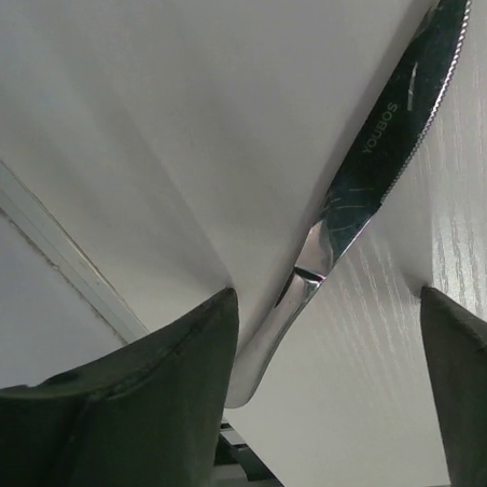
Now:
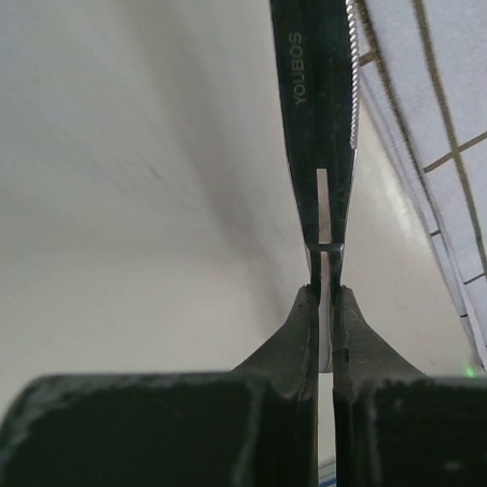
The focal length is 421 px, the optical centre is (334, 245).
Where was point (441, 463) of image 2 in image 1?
on the gripper
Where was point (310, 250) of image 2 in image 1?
moved
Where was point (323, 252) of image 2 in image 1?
moved
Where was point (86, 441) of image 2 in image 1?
on the gripper
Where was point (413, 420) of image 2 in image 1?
on the gripper
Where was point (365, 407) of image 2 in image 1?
on the gripper
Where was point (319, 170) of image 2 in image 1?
moved
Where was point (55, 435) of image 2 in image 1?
on the gripper
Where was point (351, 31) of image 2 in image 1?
moved
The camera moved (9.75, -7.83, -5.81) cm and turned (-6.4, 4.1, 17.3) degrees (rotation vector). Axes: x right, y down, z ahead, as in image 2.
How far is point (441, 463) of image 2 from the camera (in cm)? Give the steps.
Same point in image 1: it moves with the camera, so can't triangulate
Depth ≈ 3.0 cm
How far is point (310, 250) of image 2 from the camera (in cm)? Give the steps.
Same point in image 1: it moved, so can't triangulate
Depth ≈ 11.9 cm
